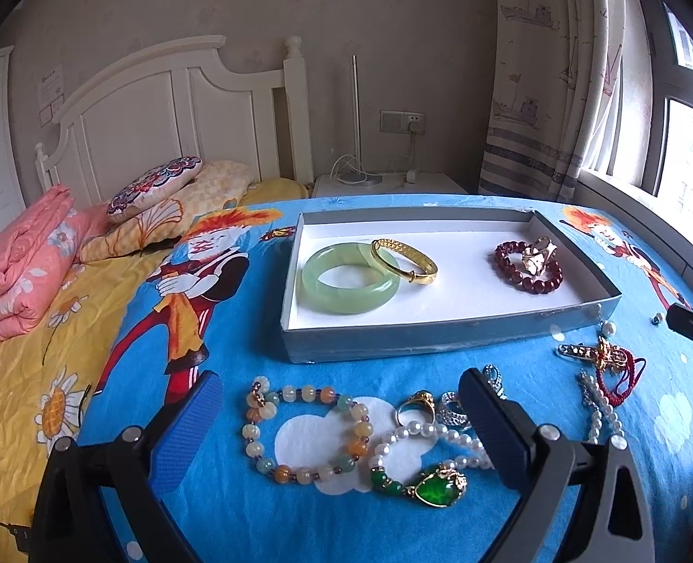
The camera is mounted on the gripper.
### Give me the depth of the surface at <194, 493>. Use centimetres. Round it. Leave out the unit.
11

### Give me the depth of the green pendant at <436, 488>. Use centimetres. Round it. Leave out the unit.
11

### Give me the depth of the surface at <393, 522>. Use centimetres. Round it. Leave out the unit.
10

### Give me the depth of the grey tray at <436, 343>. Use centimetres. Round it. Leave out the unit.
17

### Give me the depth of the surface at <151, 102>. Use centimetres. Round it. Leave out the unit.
78

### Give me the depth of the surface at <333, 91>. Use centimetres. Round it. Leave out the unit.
88

